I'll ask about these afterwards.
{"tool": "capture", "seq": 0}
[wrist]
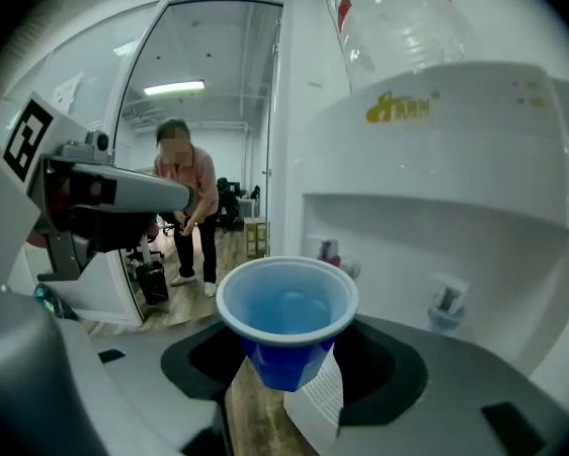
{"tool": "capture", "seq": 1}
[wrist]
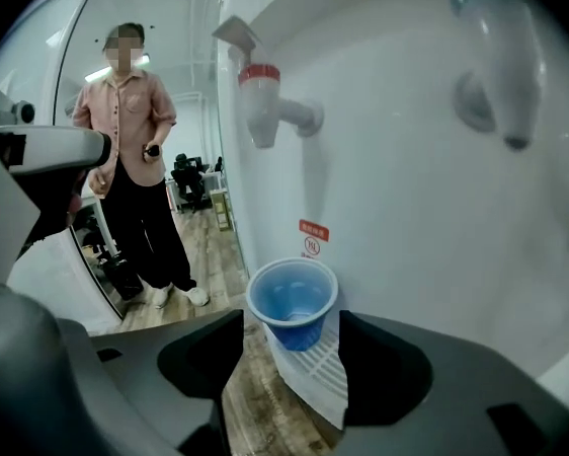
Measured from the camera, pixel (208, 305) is 76 cm away.
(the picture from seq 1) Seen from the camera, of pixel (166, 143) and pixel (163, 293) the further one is pixel (166, 143).
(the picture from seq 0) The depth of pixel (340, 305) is 7 cm.
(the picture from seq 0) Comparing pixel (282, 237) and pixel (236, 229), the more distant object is pixel (236, 229).
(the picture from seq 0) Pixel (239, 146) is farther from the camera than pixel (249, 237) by 194 cm.
